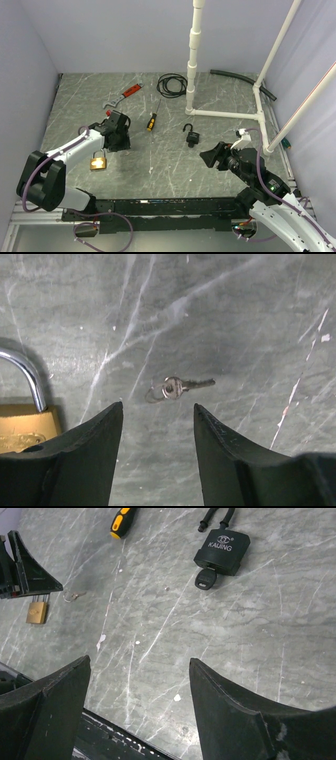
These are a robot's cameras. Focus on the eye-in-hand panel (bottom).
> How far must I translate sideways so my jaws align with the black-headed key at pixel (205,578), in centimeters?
8.0 centimetres to the right
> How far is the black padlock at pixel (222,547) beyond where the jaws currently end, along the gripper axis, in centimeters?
Approx. 17.8 centimetres
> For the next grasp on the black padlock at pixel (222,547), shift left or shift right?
Right
